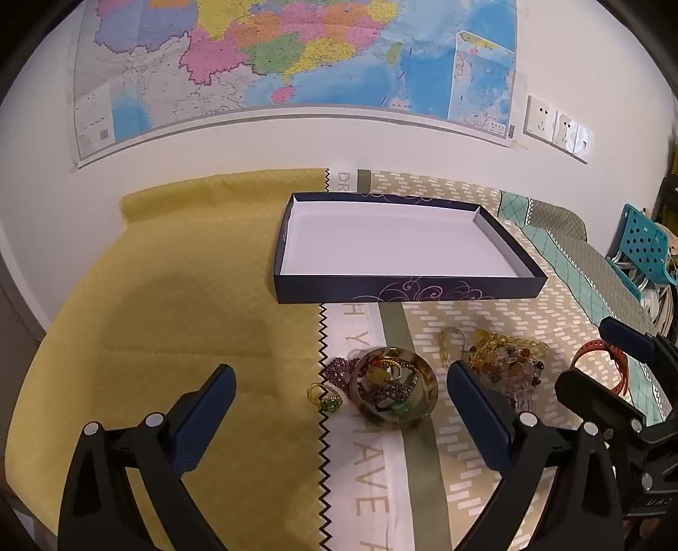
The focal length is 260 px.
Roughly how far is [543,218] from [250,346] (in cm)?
63.0

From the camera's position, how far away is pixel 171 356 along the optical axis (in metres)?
0.17

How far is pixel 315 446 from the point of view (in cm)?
13.8

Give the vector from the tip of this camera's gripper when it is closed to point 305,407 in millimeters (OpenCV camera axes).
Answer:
(-22, 40, 27)

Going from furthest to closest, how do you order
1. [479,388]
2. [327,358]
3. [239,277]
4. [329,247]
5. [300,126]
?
[300,126], [329,247], [239,277], [327,358], [479,388]

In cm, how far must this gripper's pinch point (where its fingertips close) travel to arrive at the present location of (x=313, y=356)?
6.3

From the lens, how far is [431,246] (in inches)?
12.06

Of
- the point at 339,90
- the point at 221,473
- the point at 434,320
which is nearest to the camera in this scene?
the point at 221,473

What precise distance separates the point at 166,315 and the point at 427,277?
0.24 metres

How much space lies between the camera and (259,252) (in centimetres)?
28.6

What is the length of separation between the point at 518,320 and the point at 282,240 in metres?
0.26

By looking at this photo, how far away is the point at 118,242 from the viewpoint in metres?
0.31

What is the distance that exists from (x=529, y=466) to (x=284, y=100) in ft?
1.54

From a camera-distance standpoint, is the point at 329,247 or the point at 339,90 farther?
the point at 339,90

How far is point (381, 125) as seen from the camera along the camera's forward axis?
0.36 meters

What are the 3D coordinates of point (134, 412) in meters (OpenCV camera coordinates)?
(-0.152, 0.088, 0.133)

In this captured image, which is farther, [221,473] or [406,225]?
[406,225]

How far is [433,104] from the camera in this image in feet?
1.09

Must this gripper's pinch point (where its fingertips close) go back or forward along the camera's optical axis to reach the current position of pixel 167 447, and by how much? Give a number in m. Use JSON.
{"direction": "back", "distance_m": 0.077}

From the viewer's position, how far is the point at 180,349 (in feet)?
0.59

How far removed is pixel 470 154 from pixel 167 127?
1.833 feet

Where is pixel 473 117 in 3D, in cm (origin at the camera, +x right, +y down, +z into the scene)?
(24.0, -31.4, 34.2)

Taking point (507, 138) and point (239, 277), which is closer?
point (239, 277)

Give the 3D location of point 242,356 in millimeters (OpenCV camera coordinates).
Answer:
(-74, 48, 183)

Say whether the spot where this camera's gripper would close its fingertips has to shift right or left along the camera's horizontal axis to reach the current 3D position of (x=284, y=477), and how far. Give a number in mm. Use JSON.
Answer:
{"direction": "left", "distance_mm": 32}

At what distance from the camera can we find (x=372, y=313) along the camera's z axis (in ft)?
0.74

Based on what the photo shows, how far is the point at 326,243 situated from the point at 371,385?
0.18 meters
